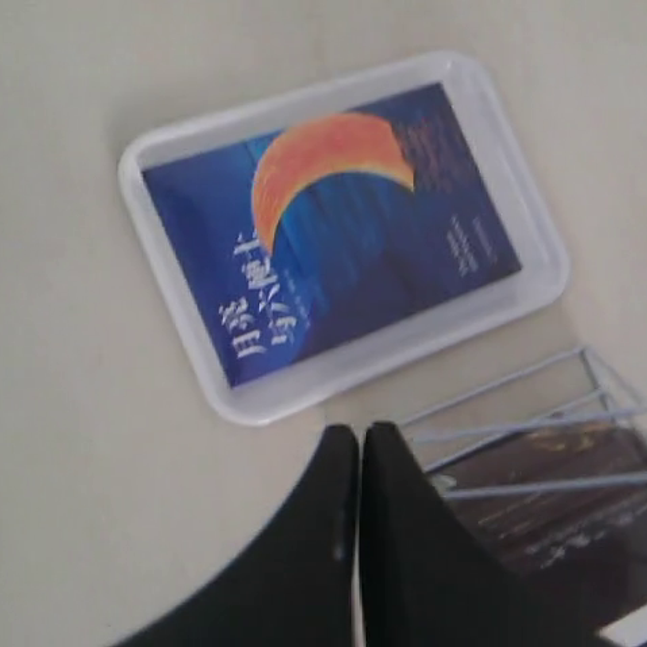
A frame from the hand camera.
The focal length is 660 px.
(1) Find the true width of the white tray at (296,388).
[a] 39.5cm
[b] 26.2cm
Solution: [b] 26.2cm
